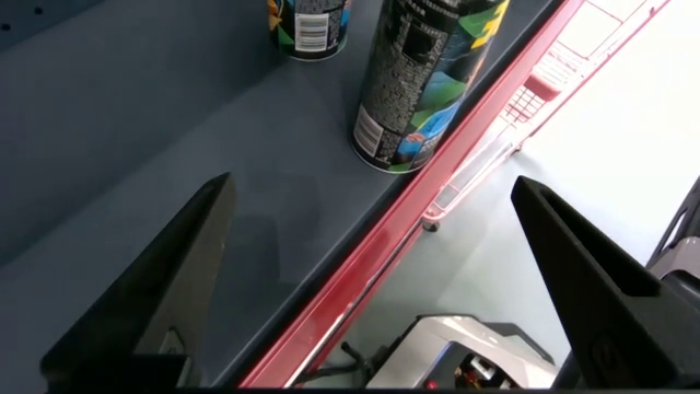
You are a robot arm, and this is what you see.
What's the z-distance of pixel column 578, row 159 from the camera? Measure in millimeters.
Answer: It's roughly 1547 millimeters from the lens.
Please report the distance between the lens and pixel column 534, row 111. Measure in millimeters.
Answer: Roughly 679 millimeters.
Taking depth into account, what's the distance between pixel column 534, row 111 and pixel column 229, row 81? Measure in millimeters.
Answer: Somewhere around 602 millimeters.
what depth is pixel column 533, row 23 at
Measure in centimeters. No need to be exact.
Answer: Looks like 36 centimeters.
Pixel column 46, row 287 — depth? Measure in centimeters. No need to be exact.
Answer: Depth: 20 centimeters.
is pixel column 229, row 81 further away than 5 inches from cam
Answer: Yes
